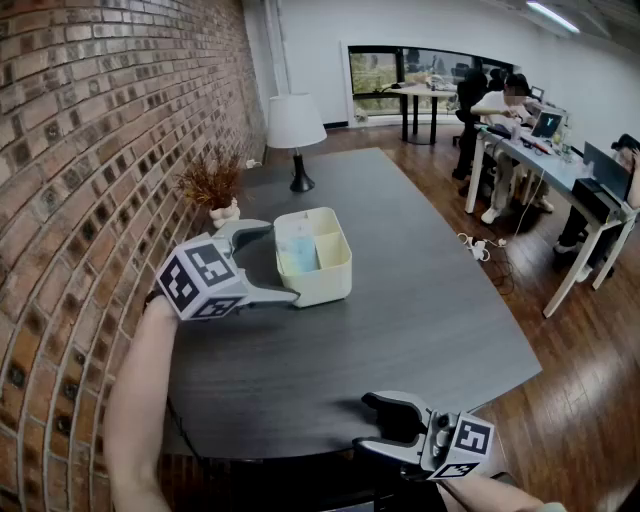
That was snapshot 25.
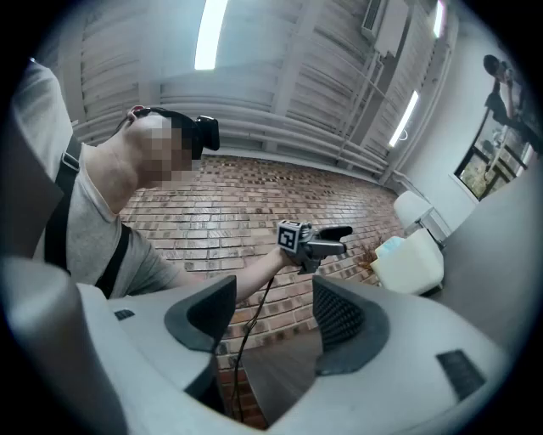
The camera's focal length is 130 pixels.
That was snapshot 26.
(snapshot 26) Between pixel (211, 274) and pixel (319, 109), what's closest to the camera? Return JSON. {"answer": "pixel (211, 274)"}
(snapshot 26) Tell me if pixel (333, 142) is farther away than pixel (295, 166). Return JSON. {"answer": true}
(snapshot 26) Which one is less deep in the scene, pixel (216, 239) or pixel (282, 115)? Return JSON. {"answer": "pixel (216, 239)"}
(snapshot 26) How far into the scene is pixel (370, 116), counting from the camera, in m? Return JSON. {"answer_m": 1.63}
